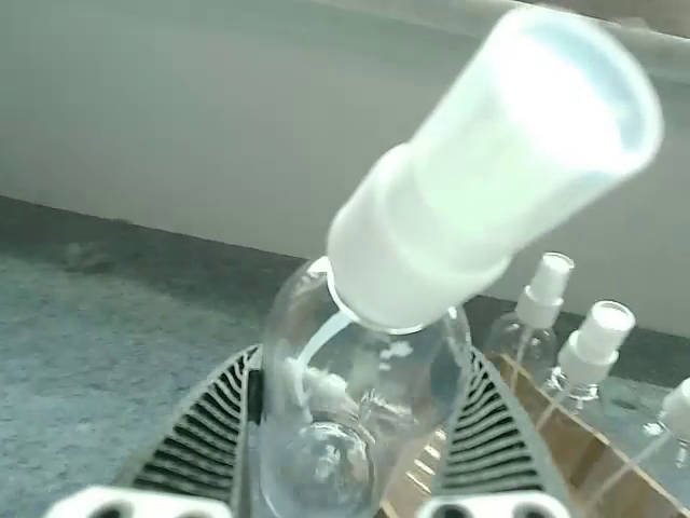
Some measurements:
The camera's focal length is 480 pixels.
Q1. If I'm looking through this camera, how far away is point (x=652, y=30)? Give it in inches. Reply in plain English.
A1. Point (x=652, y=30) appears at a camera distance of 14.9 inches.

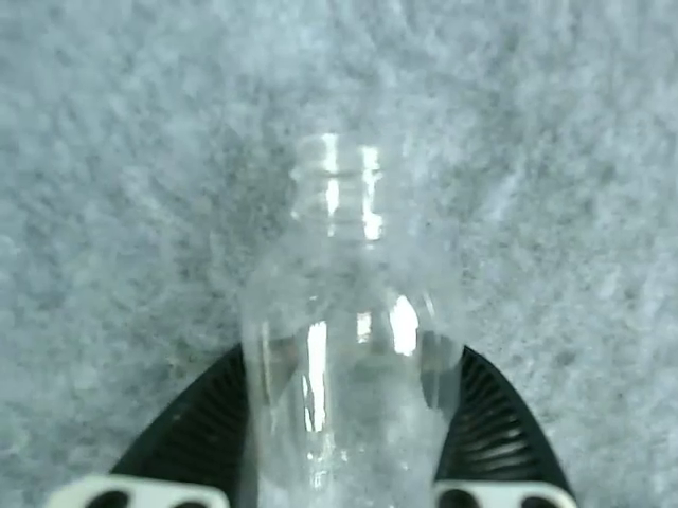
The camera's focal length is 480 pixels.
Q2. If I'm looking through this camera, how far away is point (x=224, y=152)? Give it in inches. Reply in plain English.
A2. Point (x=224, y=152) appears at a camera distance of 3.4 inches.

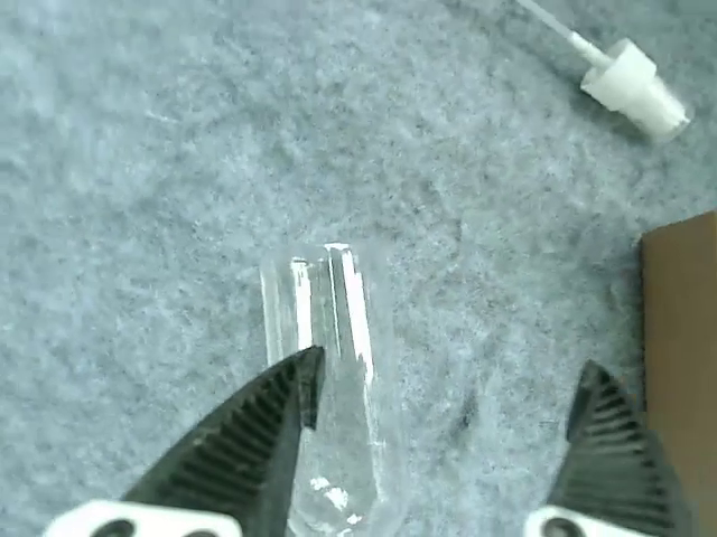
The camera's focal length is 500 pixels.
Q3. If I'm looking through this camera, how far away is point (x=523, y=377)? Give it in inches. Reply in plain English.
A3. Point (x=523, y=377) appears at a camera distance of 7.7 inches.

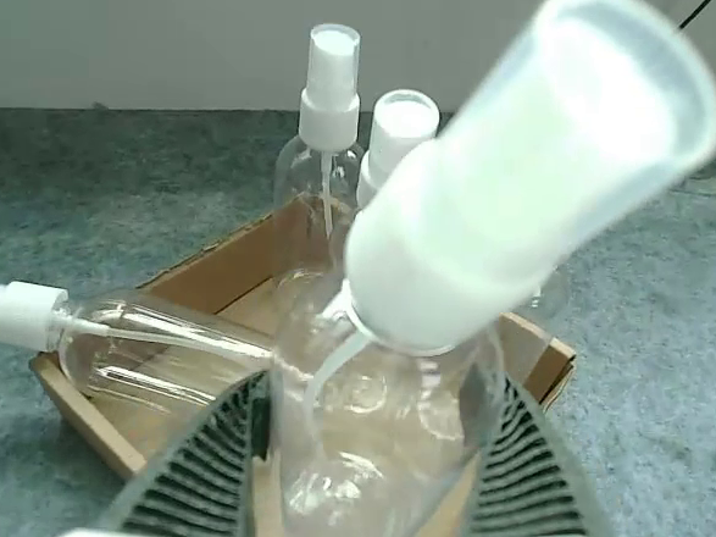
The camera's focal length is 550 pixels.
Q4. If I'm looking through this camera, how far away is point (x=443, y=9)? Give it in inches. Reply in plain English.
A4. Point (x=443, y=9) appears at a camera distance of 15.3 inches.

